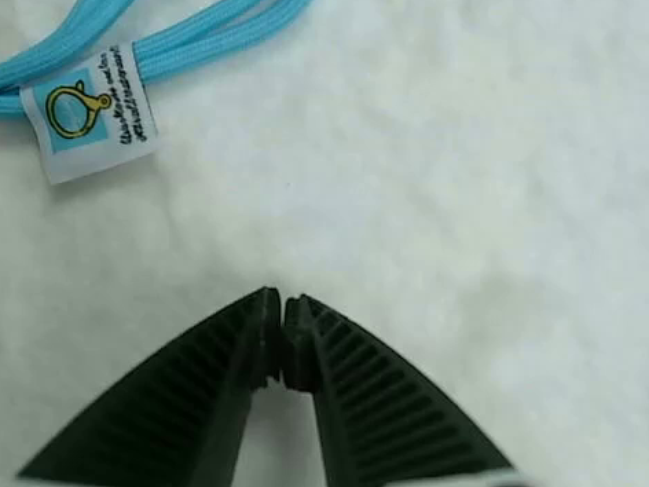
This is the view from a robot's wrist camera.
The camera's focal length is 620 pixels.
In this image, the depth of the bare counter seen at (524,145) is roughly 5.7 inches.
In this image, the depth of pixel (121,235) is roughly 6.2 inches.
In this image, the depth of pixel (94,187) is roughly 6.3 inches.
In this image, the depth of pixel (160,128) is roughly 6.2 inches.
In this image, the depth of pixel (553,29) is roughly 5.8 inches.
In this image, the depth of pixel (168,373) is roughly 4.3 inches.
